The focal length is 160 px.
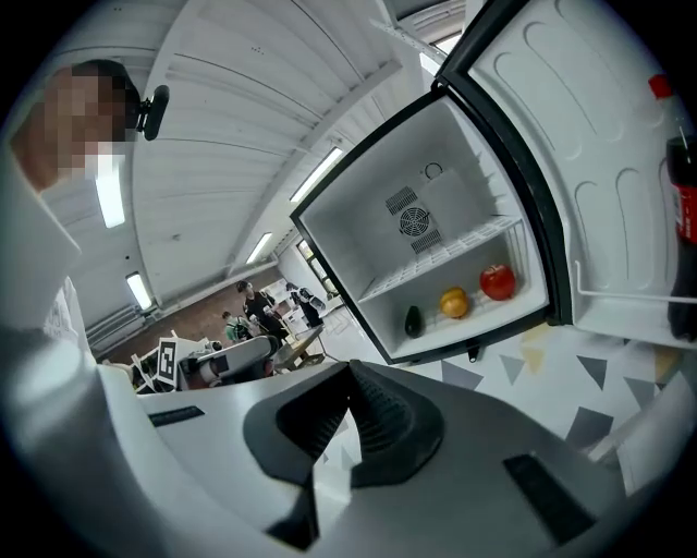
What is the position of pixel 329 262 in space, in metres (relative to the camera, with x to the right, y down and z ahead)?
(-0.044, -0.036, 0.366)

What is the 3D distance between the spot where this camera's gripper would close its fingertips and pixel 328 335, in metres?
3.433

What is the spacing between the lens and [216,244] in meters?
2.678

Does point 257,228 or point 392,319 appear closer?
point 392,319

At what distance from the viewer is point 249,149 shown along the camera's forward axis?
150.4cm

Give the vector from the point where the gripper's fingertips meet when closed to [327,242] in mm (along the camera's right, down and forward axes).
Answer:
(-45, -137, 277)

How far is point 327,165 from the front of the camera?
2215 mm

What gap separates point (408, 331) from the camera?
0.397 m

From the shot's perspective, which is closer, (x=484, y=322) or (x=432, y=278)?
(x=484, y=322)

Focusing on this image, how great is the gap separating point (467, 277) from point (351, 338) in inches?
101.21

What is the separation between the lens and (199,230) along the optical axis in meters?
2.054

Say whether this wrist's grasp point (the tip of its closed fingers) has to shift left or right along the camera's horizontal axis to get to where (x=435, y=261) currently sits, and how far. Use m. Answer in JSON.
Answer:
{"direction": "right", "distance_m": 0.168}

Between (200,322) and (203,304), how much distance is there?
436mm

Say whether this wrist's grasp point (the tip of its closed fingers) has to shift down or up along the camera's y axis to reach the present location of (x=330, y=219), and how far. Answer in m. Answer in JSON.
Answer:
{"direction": "up", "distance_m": 0.211}

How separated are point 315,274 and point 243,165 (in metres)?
2.892

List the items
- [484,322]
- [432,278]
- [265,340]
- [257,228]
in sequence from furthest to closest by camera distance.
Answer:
[257,228] > [432,278] > [484,322] > [265,340]

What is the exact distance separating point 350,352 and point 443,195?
2401mm

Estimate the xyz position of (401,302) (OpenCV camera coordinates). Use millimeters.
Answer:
(171, 80, 522)

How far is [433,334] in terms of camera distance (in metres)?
0.364

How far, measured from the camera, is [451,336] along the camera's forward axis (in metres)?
0.322

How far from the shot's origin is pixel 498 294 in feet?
0.944

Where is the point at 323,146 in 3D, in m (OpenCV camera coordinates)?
(-0.407, -2.127, 2.236)

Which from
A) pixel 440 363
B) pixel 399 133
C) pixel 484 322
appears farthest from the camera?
pixel 440 363

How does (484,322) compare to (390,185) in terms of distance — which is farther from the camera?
(390,185)

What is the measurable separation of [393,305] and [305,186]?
2657 millimetres

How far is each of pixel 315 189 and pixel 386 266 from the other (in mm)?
315

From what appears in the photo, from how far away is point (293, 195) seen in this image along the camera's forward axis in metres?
2.536
